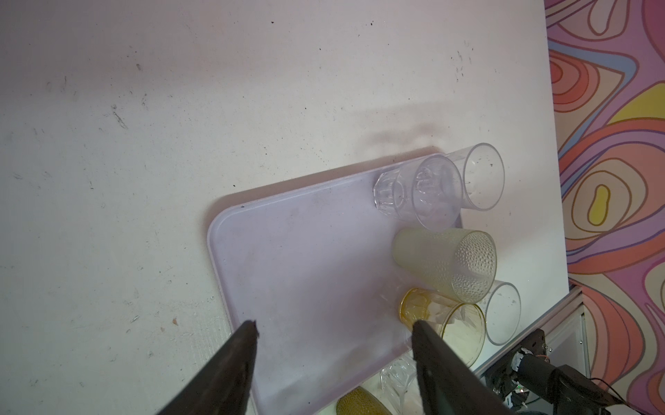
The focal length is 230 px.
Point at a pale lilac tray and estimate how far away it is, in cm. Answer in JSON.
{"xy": [308, 273], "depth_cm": 30.0}
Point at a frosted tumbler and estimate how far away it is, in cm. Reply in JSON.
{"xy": [451, 258], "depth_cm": 24.9}
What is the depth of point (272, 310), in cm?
28.3
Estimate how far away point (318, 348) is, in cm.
30.9
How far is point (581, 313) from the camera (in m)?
0.613
